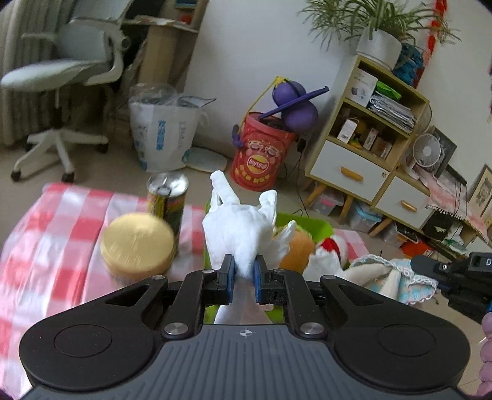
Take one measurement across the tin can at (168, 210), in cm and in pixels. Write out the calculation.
Actual size ≈ 4.7 cm
Opposite edges: (147, 207), (183, 213)
Size in pixels = sqrt((183 - 147)^2 + (213 - 207)^2) = 36 px
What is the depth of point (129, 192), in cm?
88.0
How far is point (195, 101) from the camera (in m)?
1.06
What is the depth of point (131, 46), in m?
0.79
